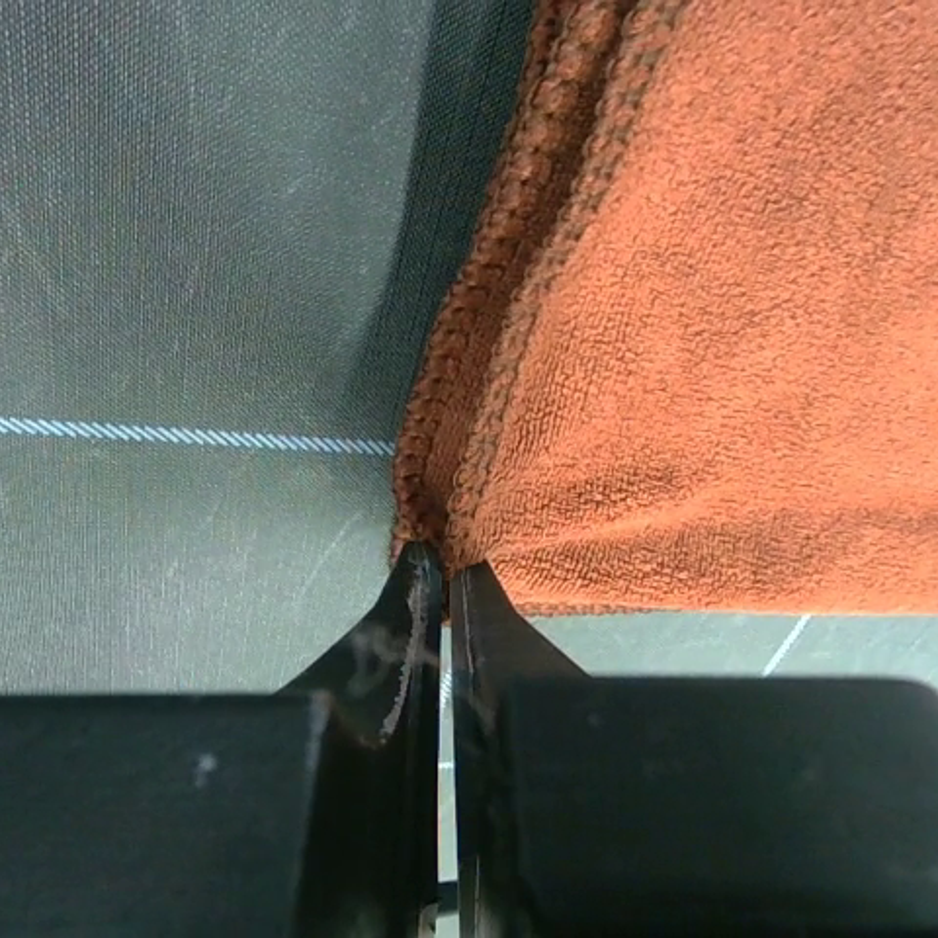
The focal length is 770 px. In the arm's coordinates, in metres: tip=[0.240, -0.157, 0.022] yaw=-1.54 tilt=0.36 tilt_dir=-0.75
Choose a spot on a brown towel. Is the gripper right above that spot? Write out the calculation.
Brown towel: at (759, 350)
Spot straight below the gripper: (428, 522)
Gap right in the picture ~ 0.058 m
Gap up in the picture ~ 0.040 m
Picture right, in the arm's axes = (cos(yaw), sin(yaw)) = (cos(-1.54), sin(-1.54)) = (0.031, -1.000)
Picture up, in the arm's axes = (-sin(yaw), cos(yaw)) = (1.000, 0.031)
Move = gap right * picture right + gap up * picture up = 0.058 * (0.031, -1.000) + 0.040 * (1.000, 0.031) = (0.042, -0.057) m
Target = tip + move = (0.240, -0.157) + (0.042, -0.057) = (0.282, -0.214) m
Length of the move = sqrt(0.042**2 + (-0.057)**2) = 0.071 m
Lined up (within 0.02 m)? 0.071 >= 0.02, so no
